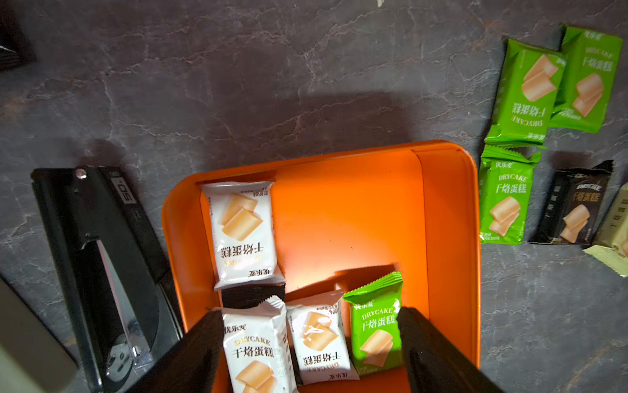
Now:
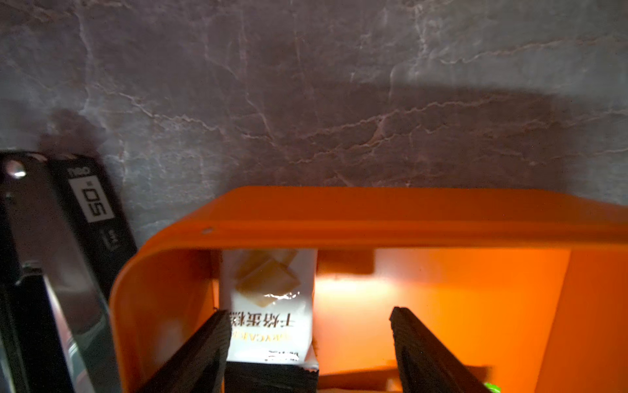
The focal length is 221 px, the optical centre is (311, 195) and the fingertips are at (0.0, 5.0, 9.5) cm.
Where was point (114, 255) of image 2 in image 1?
[140, 225]
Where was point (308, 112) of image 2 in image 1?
[253, 120]
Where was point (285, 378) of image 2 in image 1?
[263, 289]
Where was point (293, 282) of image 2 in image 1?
[258, 221]
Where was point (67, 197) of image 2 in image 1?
[111, 187]
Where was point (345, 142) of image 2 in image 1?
[279, 134]
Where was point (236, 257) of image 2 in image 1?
[220, 210]
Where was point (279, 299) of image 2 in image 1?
[251, 234]
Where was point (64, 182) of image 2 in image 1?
[109, 179]
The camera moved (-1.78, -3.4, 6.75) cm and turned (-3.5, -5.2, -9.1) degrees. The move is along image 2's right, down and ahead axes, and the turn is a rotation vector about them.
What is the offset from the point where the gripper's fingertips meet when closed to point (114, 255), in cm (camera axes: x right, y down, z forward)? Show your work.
In image 1: (140, 225)
Lens distortion: small
With the camera's turn undone = (140, 225) rotated by (3.5, 5.2, 9.1) degrees = (169, 186)
Disparity in y = 186 − 255 = -69 px
Pixels from centre = 186 − 195 = -9 px
Depth = (focal length × move down − pixels from centre × move ahead) / disparity = (221 × (-3.4) − (-9) × 6.75) / (-69) = (-751.4 − (-60.75)) / (-69) = -690.65 / (-69) = 10.0 cm
Right of the camera = (x − centre x) × depth / focal length = (114 − 311) × 10.0 / 221 = -8.9 cm
Down from the camera = (y − centre y) × depth / focal length = (255 − 195) × 10.0 / 221 = 2.7 cm
Offset = (right, down, depth) − fingertips = (-8.9, 2.7, 10.0) − (0.0, 5.0, 9.5) = (-8.9, -2.3, 0.5) cm
Is that point where the fingertips would close? no
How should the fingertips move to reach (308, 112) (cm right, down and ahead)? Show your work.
In image 1: (253, 120)
Lens distortion: small
With the camera's turn undone = (253, 120) rotated by (3.5, 5.2, 9.1) degrees = (286, 99)
Disparity in x = 286 − 308 = -22 px
Pixels from centre = 286 − 311 = -25 px
Depth = (focal length × move right − pixels from centre × move ahead) / disparity = (221 × (-1.78) − (-25) × 6.75) / (-22) = (-393.38 − (-168.75)) / (-22) = -224.63 / (-22) = 10.2 cm
Right of the camera ≈ -0.1 cm
Down from the camera ≈ -3.6 cm
Offset = (right, down, depth) − fingertips = (-0.1, -3.6, 10.2) − (0.0, 5.0, 9.5) = (-0.1, -8.6, 0.7) cm
Is that point where the fingertips would close? no
